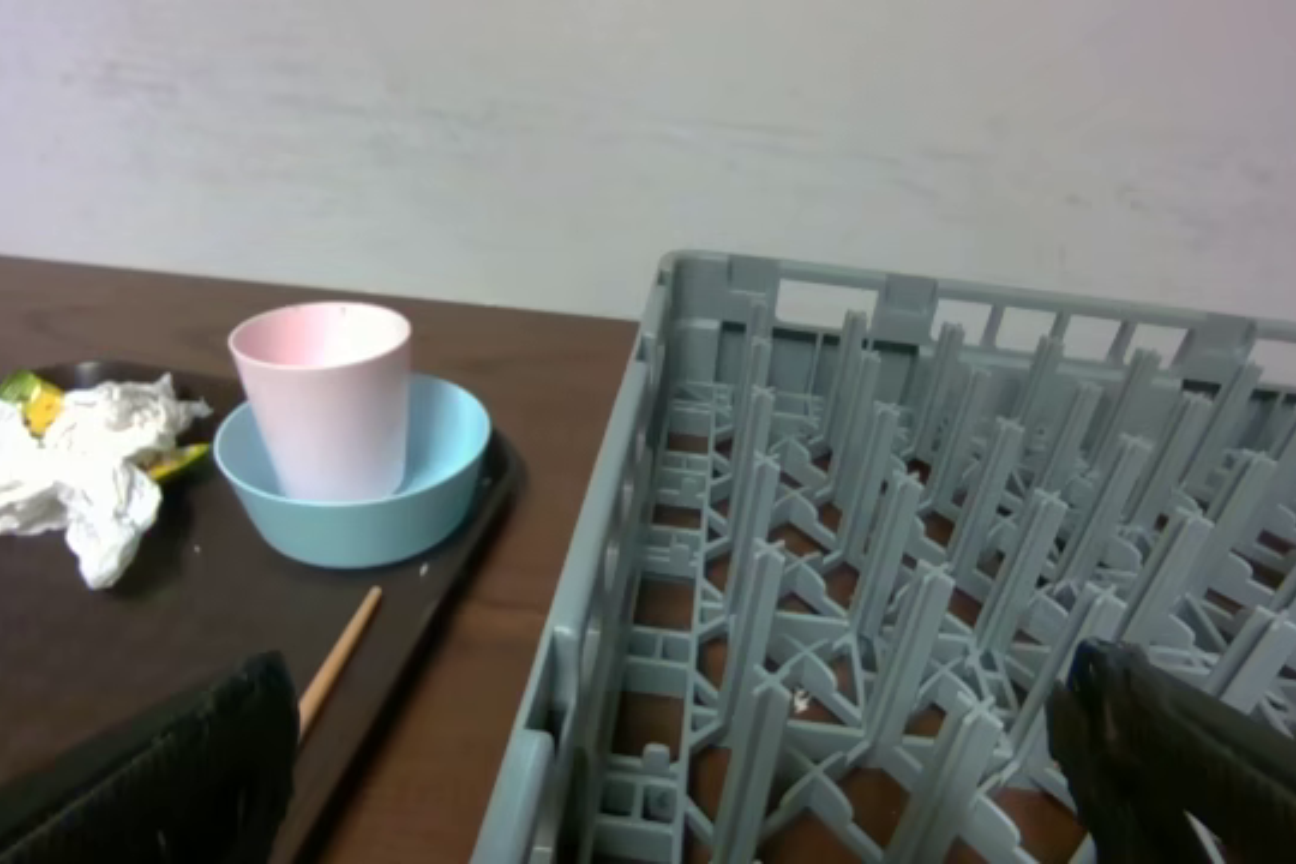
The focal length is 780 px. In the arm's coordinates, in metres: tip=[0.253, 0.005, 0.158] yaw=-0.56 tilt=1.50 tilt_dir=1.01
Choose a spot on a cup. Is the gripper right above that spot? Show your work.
Cup: at (315, 418)
Going straight down, the gripper lands: below the image
Error right in the image ≈ -0.141 m
Error up in the image ≈ 0.215 m
Image right, in the arm's axes = (cos(yaw), sin(yaw)) = (cos(-0.56), sin(-0.56)) = (0.847, -0.531)
Image up, in the arm's axes = (-sin(yaw), cos(yaw)) = (0.531, 0.847)
Move = error right * image right + error up * image up = -0.141 * (0.847, -0.531) + 0.215 * (0.531, 0.847) = (-0.005, 0.257) m
New position = tip + move = (0.253, 0.005) + (-0.005, 0.257) = (0.248, 0.262) m
Distance to move = sqrt((-0.005)^2 + 0.257^2) = 0.257 m
Lined up (within 0.02 m)? 0.257 >= 0.02, so no
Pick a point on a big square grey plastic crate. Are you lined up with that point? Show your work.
Big square grey plastic crate: at (927, 596)
Going straight down, the gripper lands: below the image
Error right in the image ≈ 0.086 m
Error up in the image ≈ 0.120 m
Image right, in the arm's axes = (cos(yaw), sin(yaw)) = (cos(-0.56), sin(-0.56)) = (0.847, -0.531)
Image up, in the arm's axes = (-sin(yaw), cos(yaw)) = (0.531, 0.847)
Move = error right * image right + error up * image up = 0.086 * (0.847, -0.531) + 0.120 * (0.531, 0.847) = (0.137, 0.056) m
New position = tip + move = (0.253, 0.005) + (0.137, 0.056) = (0.390, 0.061) m
Distance to move = sqrt(0.137^2 + 0.056^2) = 0.148 m
Lined up (within 0.02 m)? 0.148 >= 0.02, so no
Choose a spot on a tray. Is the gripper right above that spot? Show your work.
Tray: at (37, 656)
Going straight down, the gripper lands: below the image
Error right in the image ≈ -0.223 m
Error up in the image ≈ 0.140 m
Image right, in the arm's axes = (cos(yaw), sin(yaw)) = (cos(-0.56), sin(-0.56)) = (0.847, -0.531)
Image up, in the arm's axes = (-sin(yaw), cos(yaw)) = (0.531, 0.847)
Move = error right * image right + error up * image up = -0.223 * (0.847, -0.531) + 0.140 * (0.531, 0.847) = (-0.115, 0.237) m
New position = tip + move = (0.253, 0.005) + (-0.115, 0.237) = (0.138, 0.242) m
Distance to move = sqrt((-0.115)^2 + 0.237^2) = 0.263 m
Lined up (within 0.02 m)? 0.263 >= 0.02, so no
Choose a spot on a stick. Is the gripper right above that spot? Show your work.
Stick: at (342, 651)
Going straight down, the gripper lands: below the image
Error right in the image ≈ -0.114 m
Error up in the image ≈ 0.149 m
Image right, in the arm's axes = (cos(yaw), sin(yaw)) = (cos(-0.56), sin(-0.56)) = (0.847, -0.531)
Image up, in the arm's axes = (-sin(yaw), cos(yaw)) = (0.531, 0.847)
Move = error right * image right + error up * image up = -0.114 * (0.847, -0.531) + 0.149 * (0.531, 0.847) = (-0.017, 0.187) m
New position = tip + move = (0.253, 0.005) + (-0.017, 0.187) = (0.236, 0.192) m
Distance to move = sqrt((-0.017)^2 + 0.187^2) = 0.188 m
Lined up (within 0.02 m)? 0.188 >= 0.02, so no
